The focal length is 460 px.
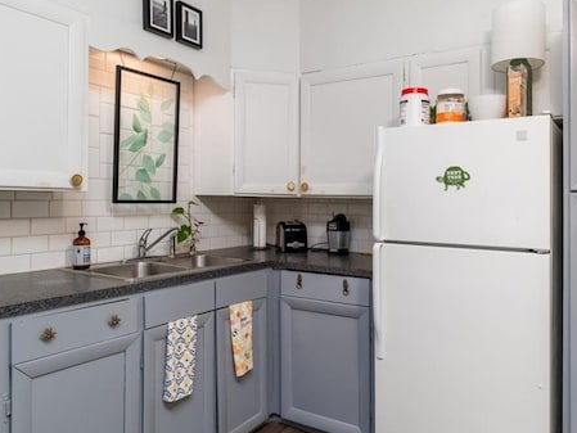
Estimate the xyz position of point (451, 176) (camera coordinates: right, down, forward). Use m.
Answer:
(0.64, -0.16, 1.78)

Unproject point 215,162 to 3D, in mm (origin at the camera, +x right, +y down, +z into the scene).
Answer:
(-438, -328, 2847)

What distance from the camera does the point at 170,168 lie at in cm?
276

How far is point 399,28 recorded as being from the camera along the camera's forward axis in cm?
249

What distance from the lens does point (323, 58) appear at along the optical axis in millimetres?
2773

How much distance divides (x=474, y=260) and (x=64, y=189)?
1648 millimetres

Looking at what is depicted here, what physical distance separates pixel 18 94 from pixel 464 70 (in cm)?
196

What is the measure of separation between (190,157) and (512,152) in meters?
1.93

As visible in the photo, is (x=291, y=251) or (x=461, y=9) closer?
(x=461, y=9)

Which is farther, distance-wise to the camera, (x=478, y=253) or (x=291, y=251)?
(x=291, y=251)

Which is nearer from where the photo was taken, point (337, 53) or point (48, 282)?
point (48, 282)

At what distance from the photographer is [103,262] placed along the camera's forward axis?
7.99ft

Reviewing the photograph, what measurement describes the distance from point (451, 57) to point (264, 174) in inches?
49.1

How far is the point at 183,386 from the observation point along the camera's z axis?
2029mm

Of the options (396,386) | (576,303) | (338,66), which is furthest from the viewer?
(338,66)

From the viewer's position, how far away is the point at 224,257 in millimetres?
2696

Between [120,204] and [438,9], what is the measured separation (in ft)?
6.46

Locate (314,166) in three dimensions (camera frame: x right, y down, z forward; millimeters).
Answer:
(159, -303, 2786)

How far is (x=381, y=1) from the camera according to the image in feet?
8.40

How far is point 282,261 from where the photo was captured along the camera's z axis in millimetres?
2512

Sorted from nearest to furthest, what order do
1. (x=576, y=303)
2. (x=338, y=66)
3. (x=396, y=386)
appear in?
1. (x=576, y=303)
2. (x=396, y=386)
3. (x=338, y=66)

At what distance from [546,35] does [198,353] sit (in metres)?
2.15

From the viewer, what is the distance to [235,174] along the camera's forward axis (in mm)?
2791
